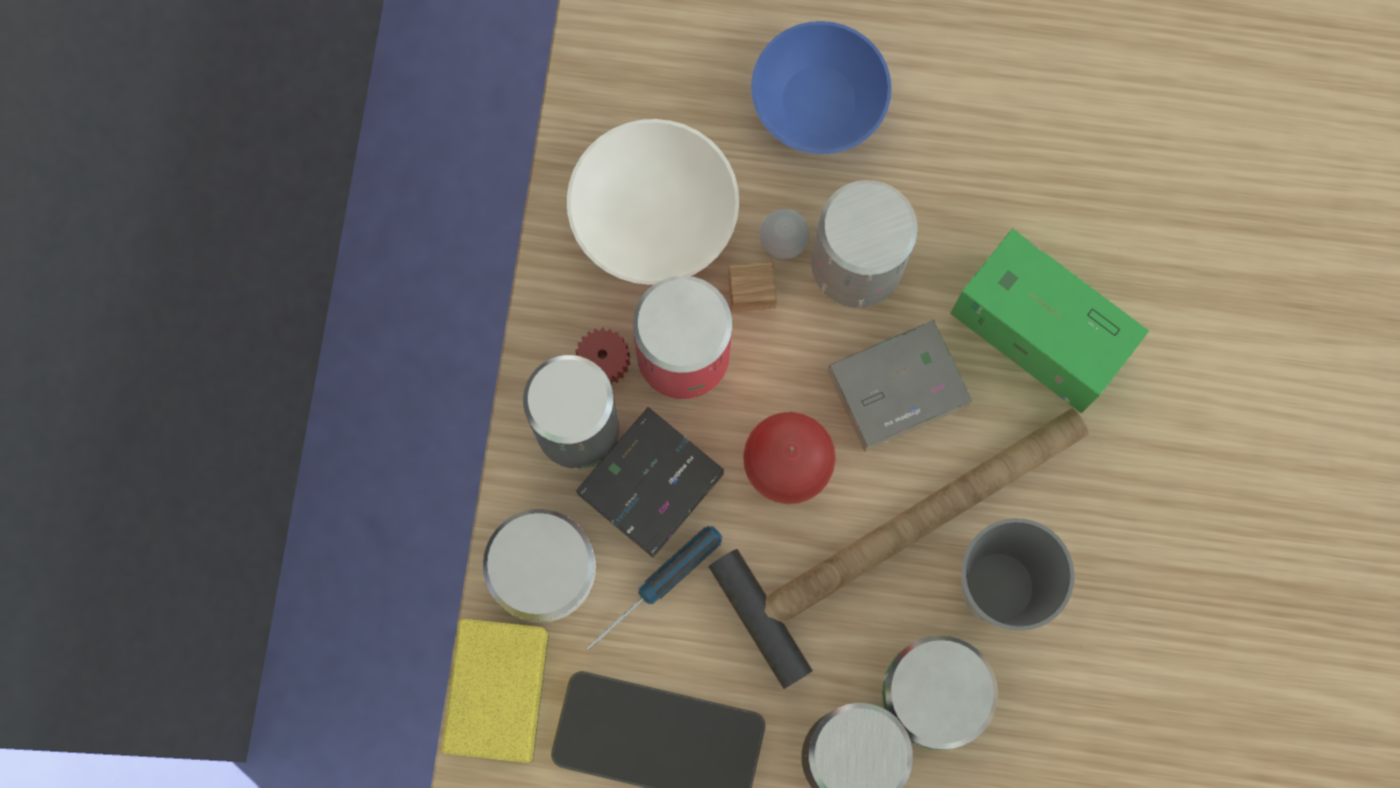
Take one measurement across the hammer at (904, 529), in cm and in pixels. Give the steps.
True size ≈ 30.9 cm
Opposite edges: (745, 627), (1082, 420)
Size in the image = sqrt((1082 - 745)^2 + (627 - 420)^2) = 395 px
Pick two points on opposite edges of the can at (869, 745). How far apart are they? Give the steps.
True size ≈ 7.6 cm
Opposite edges: (803, 745), (910, 745)
Size in the image = 910 - 803 = 107 px
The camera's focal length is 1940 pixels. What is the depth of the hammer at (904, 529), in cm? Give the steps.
Depth = focal length * true size / size in the image = 1940 * 30.9 / 395 = 151.8 cm
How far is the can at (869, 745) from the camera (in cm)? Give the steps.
Depth = focal length * true size / size in the image = 1940 * 7.6 / 107 = 137.8 cm
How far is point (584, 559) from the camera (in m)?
1.478
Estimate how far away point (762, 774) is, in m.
1.480
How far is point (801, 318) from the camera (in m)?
1.552
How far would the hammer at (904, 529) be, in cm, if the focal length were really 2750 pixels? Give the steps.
Depth = focal length * true size / size in the image = 2750 * 30.9 / 395 = 215.1 cm
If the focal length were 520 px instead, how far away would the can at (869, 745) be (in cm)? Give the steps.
Depth = focal length * true size / size in the image = 520 * 7.6 / 107 = 36.9 cm
